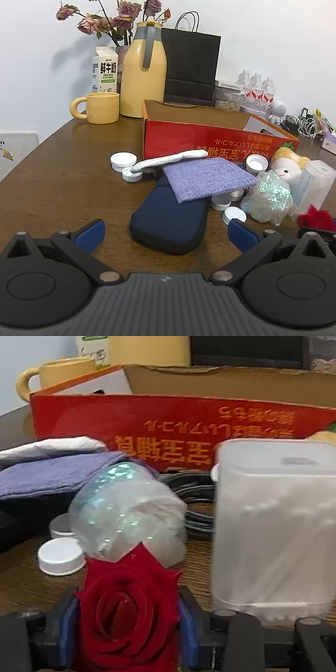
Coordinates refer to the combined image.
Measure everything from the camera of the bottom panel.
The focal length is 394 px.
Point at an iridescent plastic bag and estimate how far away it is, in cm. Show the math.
Location: (127, 512)
Edges: (69, 506), (185, 518)
Size in the image = sqrt((185 - 69)^2 + (518 - 506)^2) = 117 px
Actual size ≈ 6.2 cm
Depth = focal length * actual size / size in the image = 394 * 6.2 / 117 = 20.9 cm
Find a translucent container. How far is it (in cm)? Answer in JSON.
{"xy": [280, 523], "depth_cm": 15.6}
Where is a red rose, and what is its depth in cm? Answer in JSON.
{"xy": [127, 623], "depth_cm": 11.7}
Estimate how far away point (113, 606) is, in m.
0.120
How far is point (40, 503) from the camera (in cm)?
26.3
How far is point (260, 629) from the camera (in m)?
0.087
